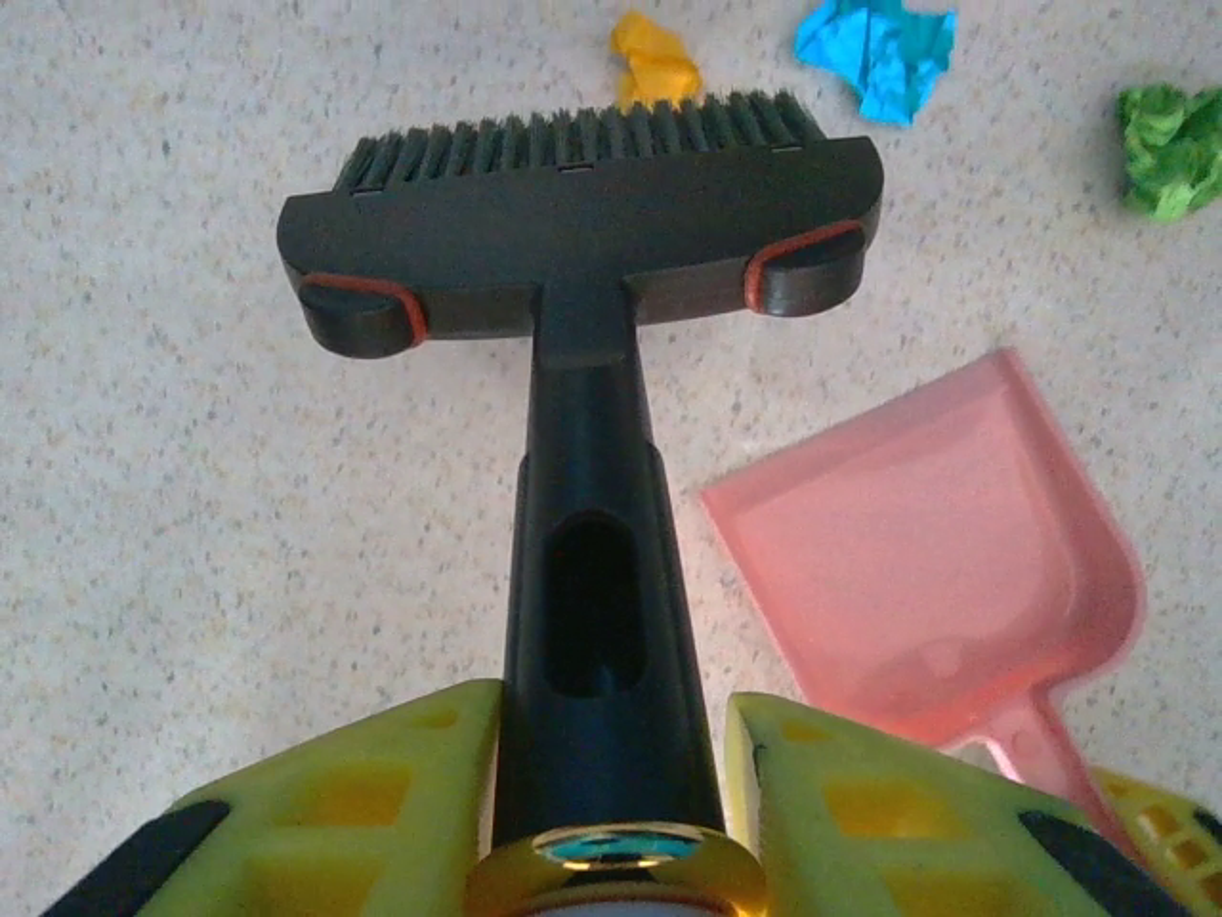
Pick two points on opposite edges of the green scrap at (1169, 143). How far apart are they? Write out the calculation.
Real size ≈ 5.2 cm
Opposite edges: (1169, 85), (1169, 220)
Size in pixels = 220 - 85 = 135 px
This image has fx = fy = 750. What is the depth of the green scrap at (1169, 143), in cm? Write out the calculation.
Depth = focal length · real size / size in pixels = 750 · 5.2 / 135 = 28.9 cm
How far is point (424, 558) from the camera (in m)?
0.313
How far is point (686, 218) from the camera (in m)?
0.153
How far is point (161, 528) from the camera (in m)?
0.311
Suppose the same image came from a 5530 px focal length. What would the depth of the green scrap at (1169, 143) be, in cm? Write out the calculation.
Depth = focal length · real size / size in pixels = 5530 · 5.2 / 135 = 213.0 cm
